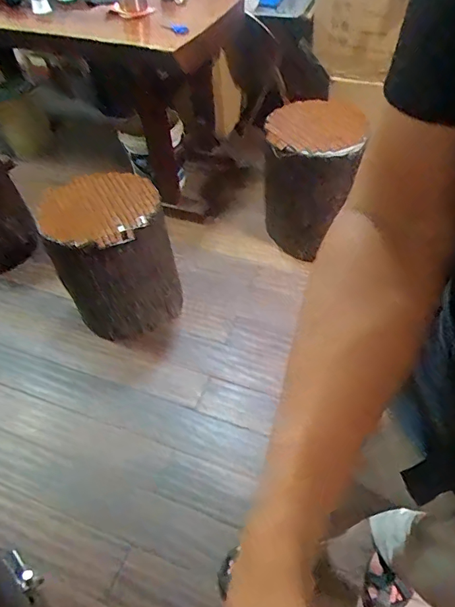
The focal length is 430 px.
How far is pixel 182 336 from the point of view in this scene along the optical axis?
4.993 ft

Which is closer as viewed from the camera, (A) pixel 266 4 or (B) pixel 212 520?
(B) pixel 212 520

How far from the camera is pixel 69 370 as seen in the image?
4.915 ft

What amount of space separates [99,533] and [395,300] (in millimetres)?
1129

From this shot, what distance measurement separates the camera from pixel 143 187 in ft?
4.223

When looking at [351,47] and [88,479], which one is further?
[351,47]

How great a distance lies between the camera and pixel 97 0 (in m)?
1.608

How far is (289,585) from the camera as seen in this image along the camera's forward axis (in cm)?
22.2

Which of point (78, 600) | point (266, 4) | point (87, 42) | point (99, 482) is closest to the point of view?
point (78, 600)

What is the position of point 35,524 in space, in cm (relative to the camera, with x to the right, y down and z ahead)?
(-49.3, 56.9, 110.9)

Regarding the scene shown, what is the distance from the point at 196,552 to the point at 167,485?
0.185 metres

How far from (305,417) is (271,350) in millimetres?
1247

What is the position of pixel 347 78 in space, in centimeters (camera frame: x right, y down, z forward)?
(47.2, -88.6, 170.1)

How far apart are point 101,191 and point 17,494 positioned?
2.954 feet

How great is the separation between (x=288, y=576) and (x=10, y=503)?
116.9 centimetres

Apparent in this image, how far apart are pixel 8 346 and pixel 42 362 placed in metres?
0.175

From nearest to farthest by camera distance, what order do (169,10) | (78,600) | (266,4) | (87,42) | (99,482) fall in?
(78,600) < (99,482) < (87,42) < (169,10) < (266,4)

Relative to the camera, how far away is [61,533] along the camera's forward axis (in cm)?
110.9

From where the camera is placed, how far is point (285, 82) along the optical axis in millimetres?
2319

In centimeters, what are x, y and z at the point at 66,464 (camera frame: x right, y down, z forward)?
(-47.5, 47.3, 127.1)

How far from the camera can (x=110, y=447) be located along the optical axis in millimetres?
1272

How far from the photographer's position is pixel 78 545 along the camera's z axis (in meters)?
1.095
